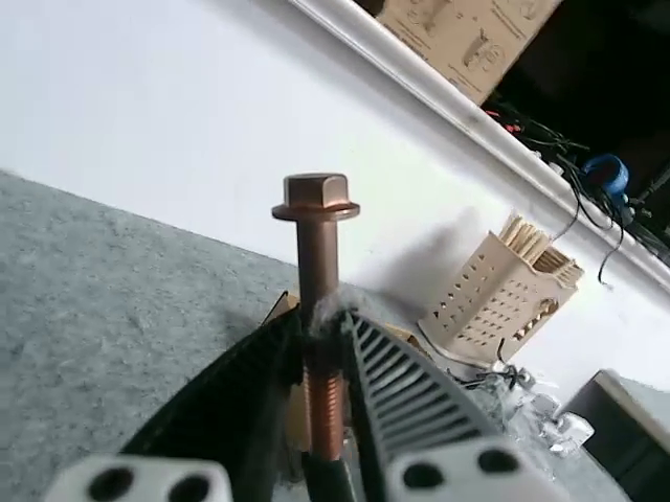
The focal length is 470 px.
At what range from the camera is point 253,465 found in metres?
0.083

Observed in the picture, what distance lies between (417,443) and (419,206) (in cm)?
52.5

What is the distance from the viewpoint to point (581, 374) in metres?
0.958

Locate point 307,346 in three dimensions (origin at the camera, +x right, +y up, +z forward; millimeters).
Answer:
(-7, -24, 117)

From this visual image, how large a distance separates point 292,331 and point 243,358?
1.4cm

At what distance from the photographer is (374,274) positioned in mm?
626

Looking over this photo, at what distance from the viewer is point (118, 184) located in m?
0.430

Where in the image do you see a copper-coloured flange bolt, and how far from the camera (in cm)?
[319, 263], 11.1 cm

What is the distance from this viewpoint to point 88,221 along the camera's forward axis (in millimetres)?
397

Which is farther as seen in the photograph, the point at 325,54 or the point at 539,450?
the point at 539,450

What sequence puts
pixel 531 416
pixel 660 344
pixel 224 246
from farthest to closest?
1. pixel 660 344
2. pixel 531 416
3. pixel 224 246

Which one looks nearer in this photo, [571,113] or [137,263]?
[137,263]

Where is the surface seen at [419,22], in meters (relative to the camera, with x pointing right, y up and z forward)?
(0.091, 0.248, 0.514)

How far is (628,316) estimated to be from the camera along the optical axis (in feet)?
2.989

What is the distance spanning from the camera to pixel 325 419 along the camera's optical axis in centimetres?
12.0

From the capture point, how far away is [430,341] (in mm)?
610

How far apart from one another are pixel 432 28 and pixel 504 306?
337 millimetres

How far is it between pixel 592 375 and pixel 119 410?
990 mm
